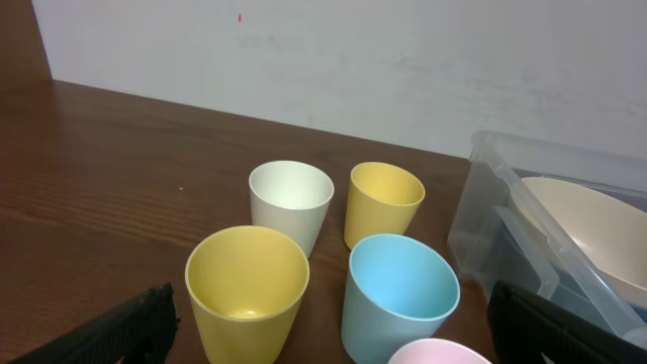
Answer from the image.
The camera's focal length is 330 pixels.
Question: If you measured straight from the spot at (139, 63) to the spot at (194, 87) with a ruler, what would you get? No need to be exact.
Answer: Estimated: 0.10 m.

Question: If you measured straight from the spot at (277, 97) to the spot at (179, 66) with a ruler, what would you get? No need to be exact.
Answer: Estimated: 0.18 m.

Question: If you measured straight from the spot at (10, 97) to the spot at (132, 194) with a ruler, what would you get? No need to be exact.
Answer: Estimated: 0.35 m.

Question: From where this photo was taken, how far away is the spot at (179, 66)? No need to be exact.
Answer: I'd estimate 0.56 m.

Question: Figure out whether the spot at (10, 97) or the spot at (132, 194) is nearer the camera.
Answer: Looks like the spot at (132, 194).

